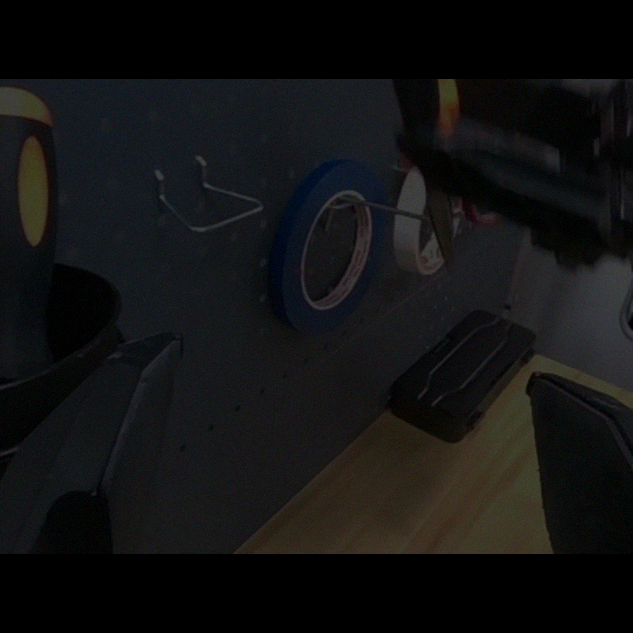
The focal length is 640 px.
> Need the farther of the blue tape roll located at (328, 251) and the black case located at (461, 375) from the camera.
The black case.
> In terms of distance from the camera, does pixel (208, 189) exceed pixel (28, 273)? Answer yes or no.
Yes.
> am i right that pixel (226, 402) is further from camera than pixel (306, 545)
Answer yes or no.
No.
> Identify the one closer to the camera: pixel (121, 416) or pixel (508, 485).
Pixel (121, 416).
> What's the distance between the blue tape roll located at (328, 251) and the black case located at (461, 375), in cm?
About 26.5 centimetres.
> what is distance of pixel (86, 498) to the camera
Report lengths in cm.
About 8.0 centimetres.
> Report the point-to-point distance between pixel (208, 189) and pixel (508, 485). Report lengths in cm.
About 37.9 centimetres.
